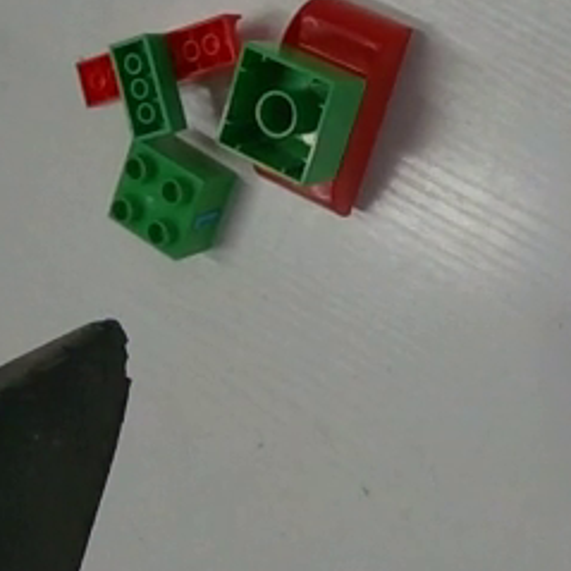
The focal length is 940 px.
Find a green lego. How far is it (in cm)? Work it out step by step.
Location: (292, 108)
Opposite edges: (230, 95), (350, 135)
Apparent size = √((350 - 230)² + (135 - 95)²) = 126 px
Real size ≈ 3.6 cm
Distance from the camera = focal length · real size / apparent size = 940 · 3.6 / 126 = 26.9 cm
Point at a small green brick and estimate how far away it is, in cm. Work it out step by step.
Location: (144, 65)
Opposite edges: (136, 39), (161, 134)
Apparent size = √((161 - 136)² + (134 - 39)²) = 98 px
Real size ≈ 3.1 cm
Distance from the camera = focal length · real size / apparent size = 940 · 3.1 / 98 = 29.7 cm
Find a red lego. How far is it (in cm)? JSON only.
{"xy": [201, 48], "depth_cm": 29.9}
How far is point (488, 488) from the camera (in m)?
0.306
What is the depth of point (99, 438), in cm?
13.9
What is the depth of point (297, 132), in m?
0.265
